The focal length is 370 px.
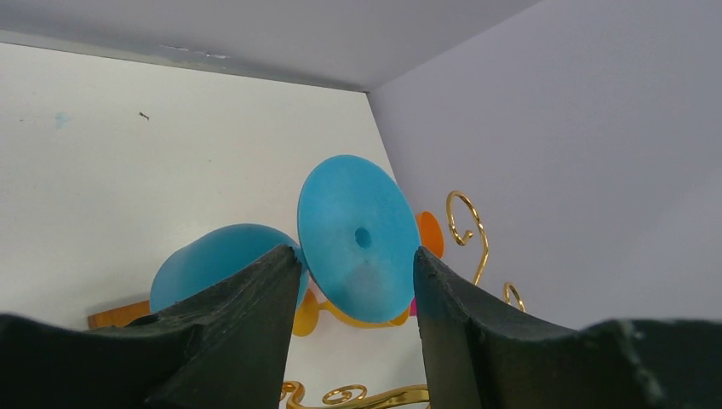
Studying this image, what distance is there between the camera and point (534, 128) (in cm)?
79.4

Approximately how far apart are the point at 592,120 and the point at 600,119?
0.015 m

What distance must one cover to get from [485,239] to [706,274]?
0.412 meters

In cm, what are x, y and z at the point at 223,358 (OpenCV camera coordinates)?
(-2.8, 2.9, 7.2)

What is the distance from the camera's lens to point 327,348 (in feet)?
1.897

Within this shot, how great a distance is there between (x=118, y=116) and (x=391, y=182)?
0.385m

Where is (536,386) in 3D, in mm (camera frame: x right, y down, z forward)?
(20, 21, 43)

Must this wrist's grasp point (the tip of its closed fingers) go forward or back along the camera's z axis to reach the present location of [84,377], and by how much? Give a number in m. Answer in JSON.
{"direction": "back", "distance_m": 0.107}

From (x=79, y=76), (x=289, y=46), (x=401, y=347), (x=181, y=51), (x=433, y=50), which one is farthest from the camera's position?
(x=433, y=50)

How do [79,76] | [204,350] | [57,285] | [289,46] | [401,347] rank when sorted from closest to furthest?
[204,350], [57,285], [79,76], [289,46], [401,347]

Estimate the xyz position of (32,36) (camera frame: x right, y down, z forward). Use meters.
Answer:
(-0.341, -0.177, 0.375)

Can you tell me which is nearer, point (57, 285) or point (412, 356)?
point (57, 285)

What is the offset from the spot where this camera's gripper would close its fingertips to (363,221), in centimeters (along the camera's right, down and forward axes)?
(0.4, -1.1, 1.1)

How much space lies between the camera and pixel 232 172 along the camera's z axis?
0.522 m

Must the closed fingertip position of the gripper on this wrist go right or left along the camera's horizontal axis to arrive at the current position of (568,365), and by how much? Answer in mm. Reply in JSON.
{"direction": "right", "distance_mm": 25}

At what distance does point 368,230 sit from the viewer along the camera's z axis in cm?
16.0

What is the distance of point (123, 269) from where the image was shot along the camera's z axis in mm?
376

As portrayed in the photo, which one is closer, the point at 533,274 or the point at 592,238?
the point at 592,238

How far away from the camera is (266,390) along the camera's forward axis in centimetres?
10.0

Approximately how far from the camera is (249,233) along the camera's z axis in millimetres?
221

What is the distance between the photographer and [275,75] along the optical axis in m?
0.666

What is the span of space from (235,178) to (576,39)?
70.3 cm

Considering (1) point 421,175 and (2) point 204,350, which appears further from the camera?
(1) point 421,175

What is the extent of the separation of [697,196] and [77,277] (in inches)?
37.96

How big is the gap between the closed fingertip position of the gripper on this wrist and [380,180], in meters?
0.041

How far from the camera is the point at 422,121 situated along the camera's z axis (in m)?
0.909

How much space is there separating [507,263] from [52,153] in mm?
844
